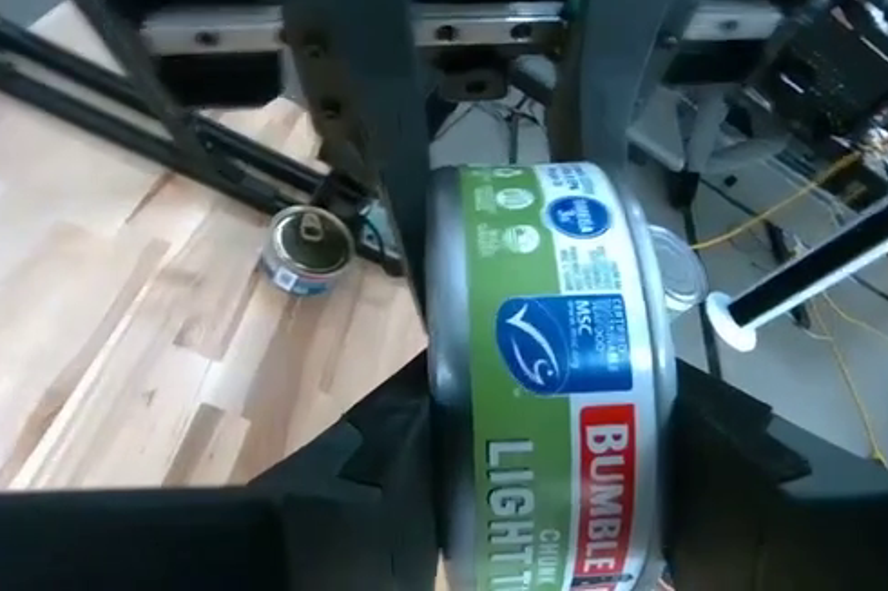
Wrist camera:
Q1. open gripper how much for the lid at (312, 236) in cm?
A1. 7.6 cm

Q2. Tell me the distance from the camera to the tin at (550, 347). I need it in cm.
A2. 8.5 cm

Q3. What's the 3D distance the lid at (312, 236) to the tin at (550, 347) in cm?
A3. 55.6 cm

